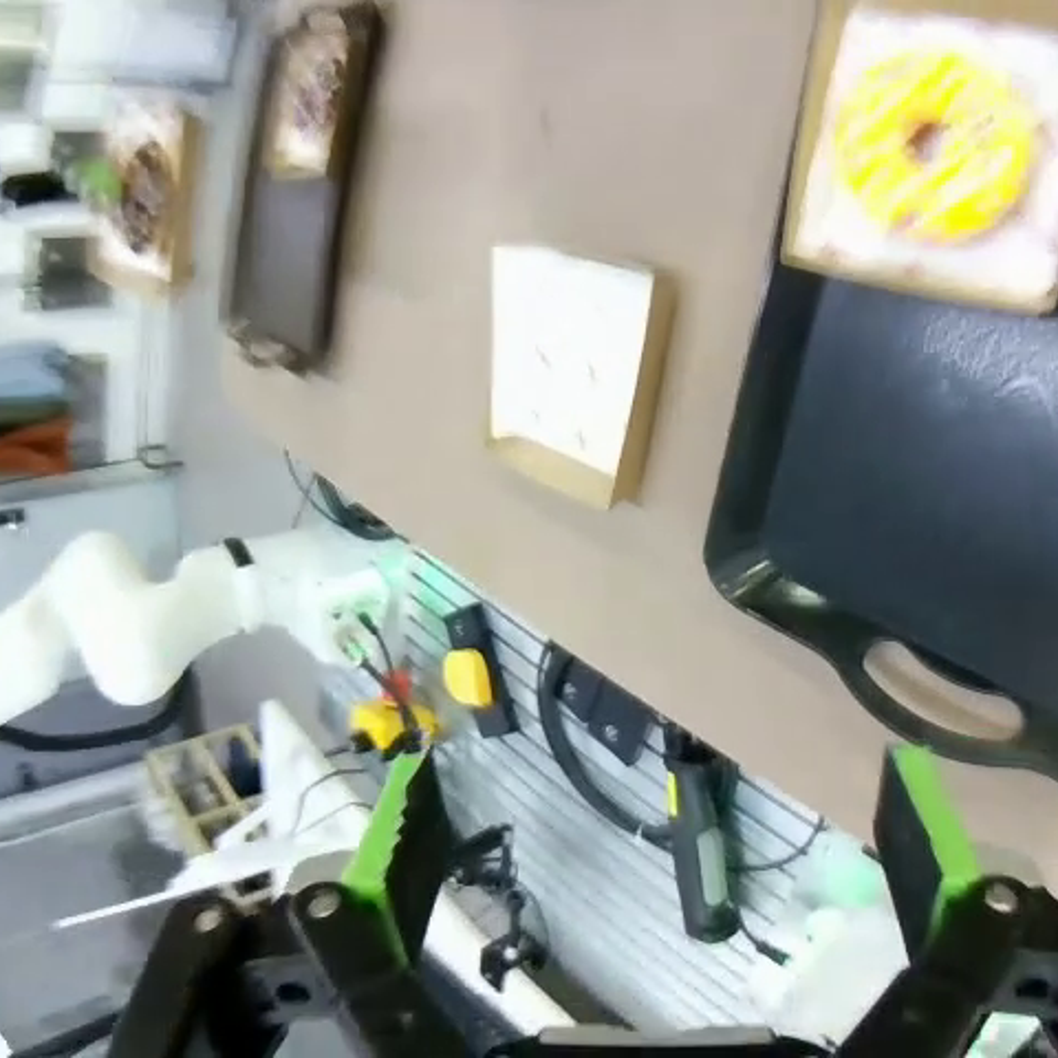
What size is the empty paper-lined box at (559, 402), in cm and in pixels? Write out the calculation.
Real size ≈ 14.6 cm
Edge pixels: (544, 483), (588, 259)
Size in pixels = √((588 - 544)² + (483 - 259)²) = 228 px
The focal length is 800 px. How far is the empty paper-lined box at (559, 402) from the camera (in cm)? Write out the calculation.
Depth = focal length × real size / size in pixels = 800 × 14.6 / 228 = 51.2 cm
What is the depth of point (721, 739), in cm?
47.9
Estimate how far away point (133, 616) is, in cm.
74.3
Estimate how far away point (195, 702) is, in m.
4.082
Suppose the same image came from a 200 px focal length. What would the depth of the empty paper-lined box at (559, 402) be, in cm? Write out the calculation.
Depth = focal length × real size / size in pixels = 200 × 14.6 / 228 = 12.8 cm
